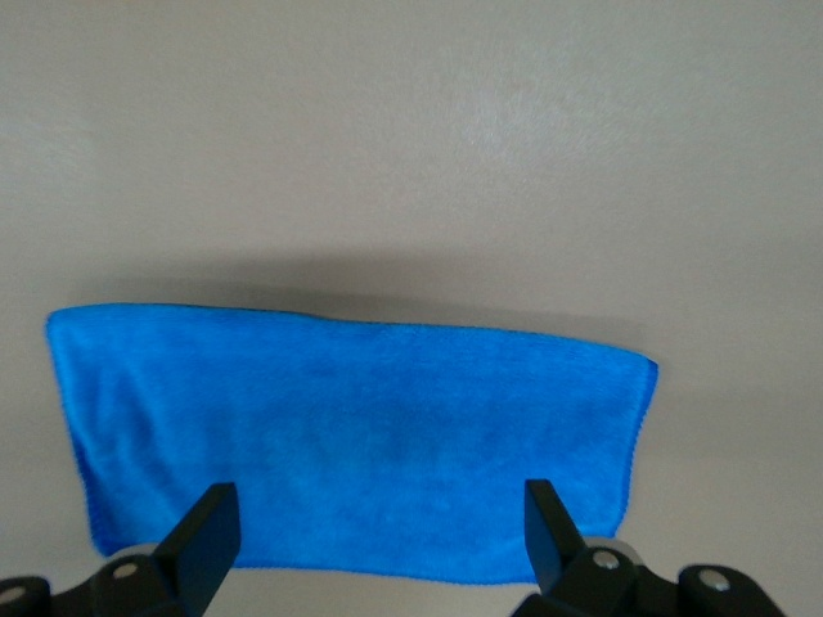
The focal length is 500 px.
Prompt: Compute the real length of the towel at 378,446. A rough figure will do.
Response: 29 centimetres.

